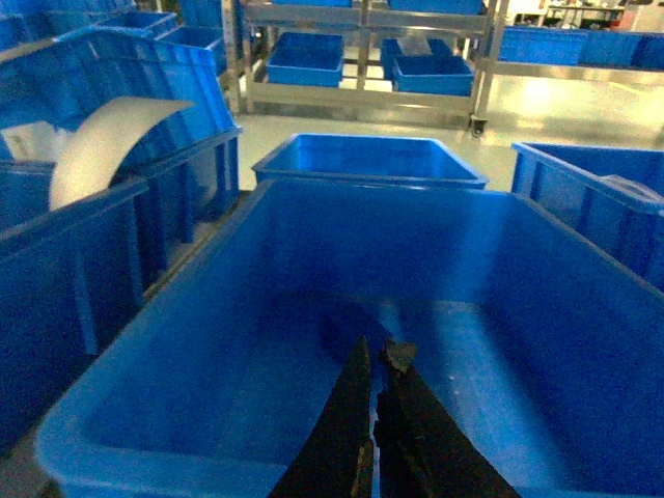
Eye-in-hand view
**Out of the surface at 138,156 and the surface at 105,306, which is closer in?**
The surface at 105,306.

**Distance between the surface at 105,306 and the surface at 100,192 please**
4.8 inches.

**Camera-wise, the surface at 120,147 or the surface at 141,462, which is closer?**
The surface at 141,462.

**Estimate depth: the surface at 100,192.**
16.7 inches.

